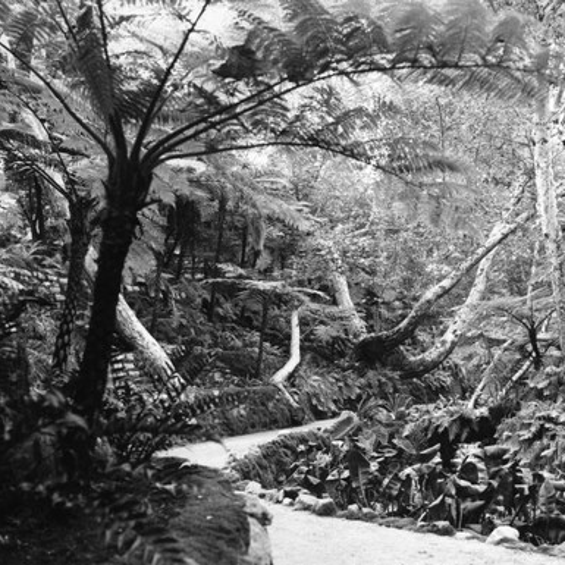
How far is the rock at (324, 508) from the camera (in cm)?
404.7
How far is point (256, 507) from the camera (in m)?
2.441
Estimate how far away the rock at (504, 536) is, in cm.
334.8
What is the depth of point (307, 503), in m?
4.258
